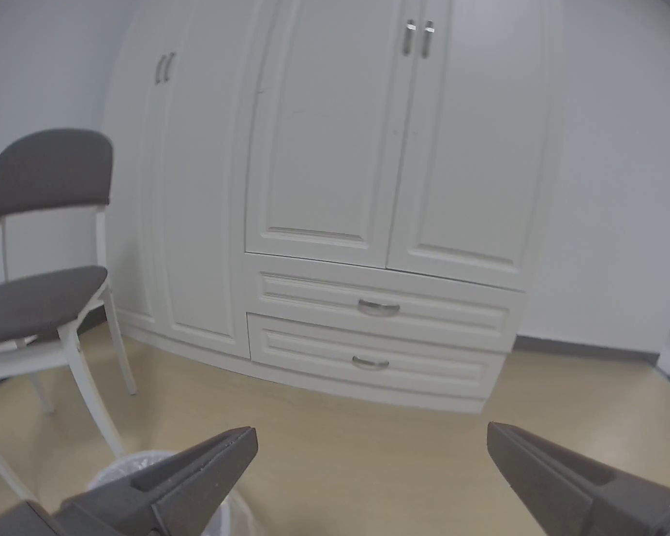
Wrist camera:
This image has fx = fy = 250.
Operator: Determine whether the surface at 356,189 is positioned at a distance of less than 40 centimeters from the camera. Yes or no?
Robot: no
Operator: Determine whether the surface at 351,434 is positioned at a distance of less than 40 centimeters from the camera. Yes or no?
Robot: no
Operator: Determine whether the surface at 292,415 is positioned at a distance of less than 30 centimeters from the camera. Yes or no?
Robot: no
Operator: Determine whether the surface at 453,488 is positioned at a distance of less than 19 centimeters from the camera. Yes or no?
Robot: no
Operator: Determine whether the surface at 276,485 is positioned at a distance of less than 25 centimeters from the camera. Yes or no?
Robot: no
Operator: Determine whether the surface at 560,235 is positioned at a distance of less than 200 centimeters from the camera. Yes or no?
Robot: yes
